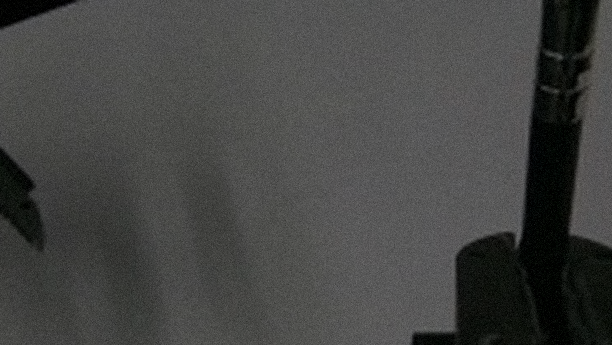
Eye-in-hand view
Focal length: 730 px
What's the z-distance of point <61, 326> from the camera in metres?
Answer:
0.362
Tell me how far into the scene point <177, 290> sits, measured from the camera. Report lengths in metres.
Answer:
0.355
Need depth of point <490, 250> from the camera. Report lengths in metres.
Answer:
0.104
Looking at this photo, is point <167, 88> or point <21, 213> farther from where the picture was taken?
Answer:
point <167, 88>
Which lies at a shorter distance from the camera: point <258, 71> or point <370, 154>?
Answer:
point <370, 154>
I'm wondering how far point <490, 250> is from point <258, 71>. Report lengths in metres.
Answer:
0.351
